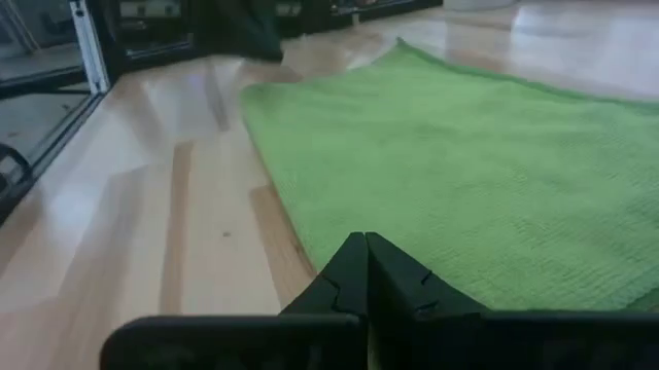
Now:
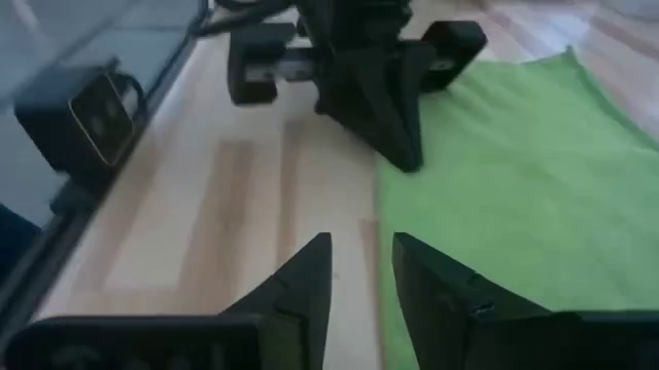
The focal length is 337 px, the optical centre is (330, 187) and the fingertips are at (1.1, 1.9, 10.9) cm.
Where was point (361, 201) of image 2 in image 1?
[250, 175]
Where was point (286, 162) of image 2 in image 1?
[177, 171]
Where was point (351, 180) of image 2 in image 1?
[239, 163]
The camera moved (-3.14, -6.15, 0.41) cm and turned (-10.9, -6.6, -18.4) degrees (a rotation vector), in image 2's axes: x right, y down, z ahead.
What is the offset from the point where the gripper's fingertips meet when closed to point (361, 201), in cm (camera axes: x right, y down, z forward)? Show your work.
In image 1: (250, 175)
Lens distortion: small
Corrected for the turn = (250, 175) rotated by (10.9, 6.6, 18.4) degrees = (306, 92)
Disparity in y = 92 − 201 = -109 px
Pixels from centre = 92 − 187 = -95 px
Depth = (focal length × move down − pixels from centre × move ahead) / disparity = (337 × (-6.15) − (-95) × 0.41) / (-109) = (-2072.55 − (-38.95)) / (-109) = -2033.6 / (-109) = 18.7 cm
Right of the camera = (x − centre x) × depth / focal length = (361 − 330) × 18.7 / 337 = 1.7 cm
Down from the camera = (y − centre y) × depth / focal length = (201 − 187) × 18.7 / 337 = 0.8 cm
From the fingertips = (right, down, depth) − fingertips = (1.7, 0.8, 18.7) − (1.1, 1.9, 10.9) = (0.6, -1.1, 7.8) cm
If I closed now, would that point be between the fingertips? no
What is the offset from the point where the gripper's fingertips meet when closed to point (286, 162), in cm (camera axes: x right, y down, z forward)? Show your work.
In image 1: (177, 171)
Lens distortion: small
Corrected for the turn = (177, 171) rotated by (10.9, 6.6, 18.4) degrees = (239, 67)
Disparity in y = 67 − 162 = -95 px
Pixels from centre = 67 − 187 = -120 px
Depth = (focal length × move down − pixels from centre × move ahead) / disparity = (337 × (-6.15) − (-120) × 0.41) / (-95) = (-2072.55 − (-49.2)) / (-95) = -2023.35 / (-95) = 21.3 cm
Right of the camera = (x − centre x) × depth / focal length = (286 − 330) × 21.3 / 337 = -2.8 cm
Down from the camera = (y − centre y) × depth / focal length = (162 − 187) × 21.3 / 337 = -1.6 cm
From the fingertips = (right, down, depth) − fingertips = (-2.8, -1.6, 21.3) − (1.1, 1.9, 10.9) = (-3.9, -3.5, 10.4) cm
If I closed now, would that point be between the fingertips? no
